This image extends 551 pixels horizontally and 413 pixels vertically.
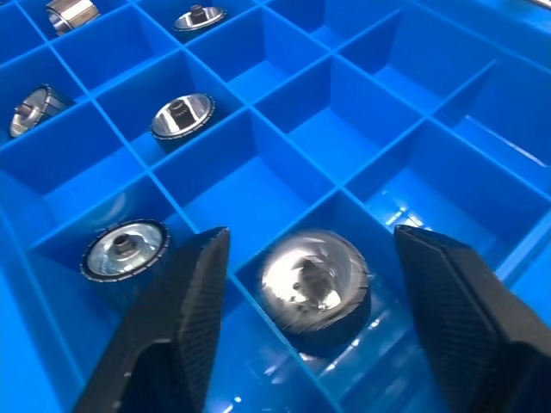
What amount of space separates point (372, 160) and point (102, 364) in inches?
4.42

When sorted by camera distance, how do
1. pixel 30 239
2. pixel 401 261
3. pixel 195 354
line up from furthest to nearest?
pixel 30 239 > pixel 401 261 > pixel 195 354

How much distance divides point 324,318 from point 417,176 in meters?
0.090

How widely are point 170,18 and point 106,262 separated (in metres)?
0.165

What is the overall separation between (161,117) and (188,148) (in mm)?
36

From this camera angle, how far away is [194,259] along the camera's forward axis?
8.0cm

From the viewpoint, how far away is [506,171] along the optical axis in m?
0.123

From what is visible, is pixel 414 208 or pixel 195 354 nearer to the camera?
pixel 195 354

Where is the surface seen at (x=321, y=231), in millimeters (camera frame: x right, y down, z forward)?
(16, 8, 122)

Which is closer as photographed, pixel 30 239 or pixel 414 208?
pixel 30 239

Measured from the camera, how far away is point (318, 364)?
0.120 meters

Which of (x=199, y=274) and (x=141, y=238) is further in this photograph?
(x=141, y=238)

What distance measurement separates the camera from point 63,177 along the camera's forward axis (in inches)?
6.72

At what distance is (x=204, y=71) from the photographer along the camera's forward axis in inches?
6.52

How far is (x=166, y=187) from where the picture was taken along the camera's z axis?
0.483 ft

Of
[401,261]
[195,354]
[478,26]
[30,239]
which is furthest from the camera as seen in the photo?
[478,26]

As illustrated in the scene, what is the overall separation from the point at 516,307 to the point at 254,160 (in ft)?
0.430

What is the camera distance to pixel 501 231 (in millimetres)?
139

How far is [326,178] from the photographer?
129mm

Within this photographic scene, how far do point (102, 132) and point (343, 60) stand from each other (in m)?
0.124

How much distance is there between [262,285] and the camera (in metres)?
0.114

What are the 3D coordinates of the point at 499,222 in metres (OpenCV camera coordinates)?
(0.091, 0.005, 0.137)

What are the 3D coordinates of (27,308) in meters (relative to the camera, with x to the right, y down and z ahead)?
(-0.074, 0.029, 0.098)
